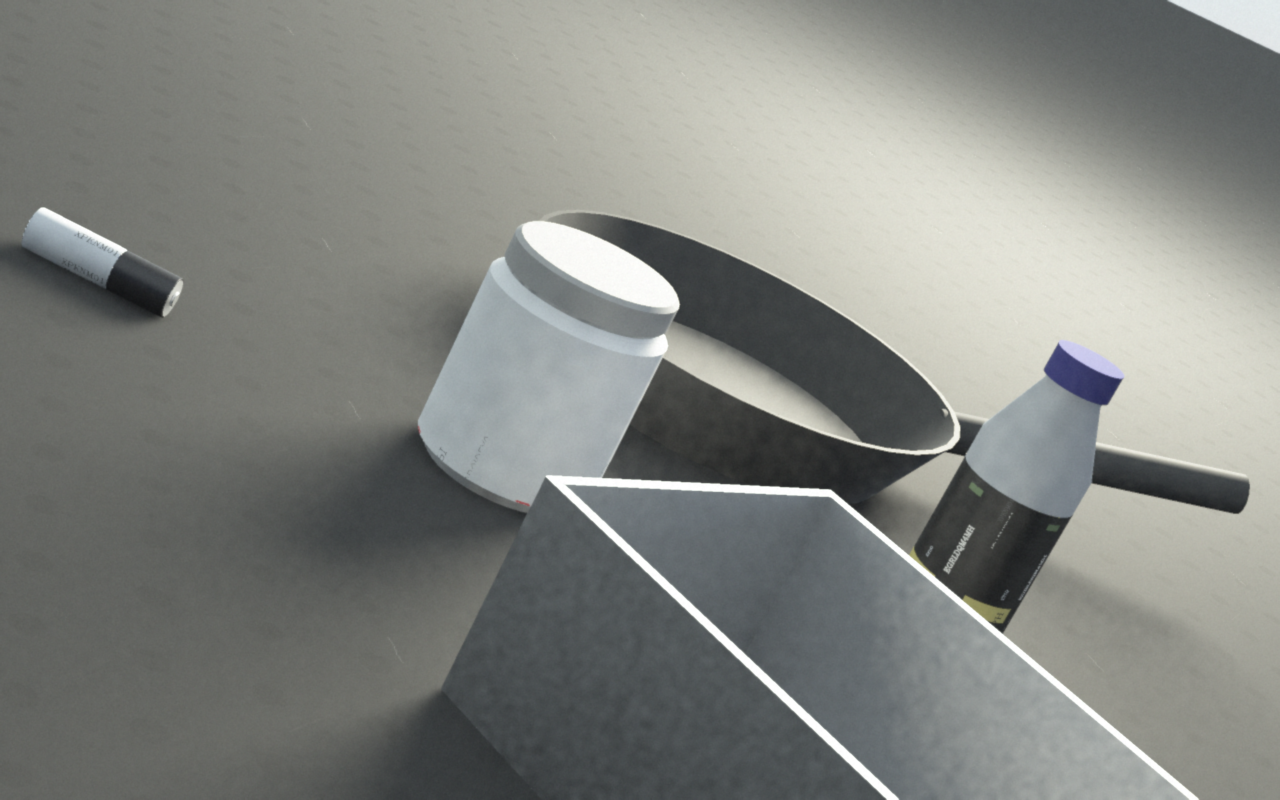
**Which of these two is further from the camera: the bottle at (1019, 486), pixel (970, 690)?**
bottle at (1019, 486)

**For my depth test, please say which of the pan at (816, 386) and pixel (55, 134) is the farther object.**
pan at (816, 386)

**Guess how far the battery at (102, 262) is from the lens. Answer in meters. No need to be exact. Digits only.**
0.89

**Looking at this photo, is the jar at (547, 364) farther from the camera than pixel (603, 569)?**
yes

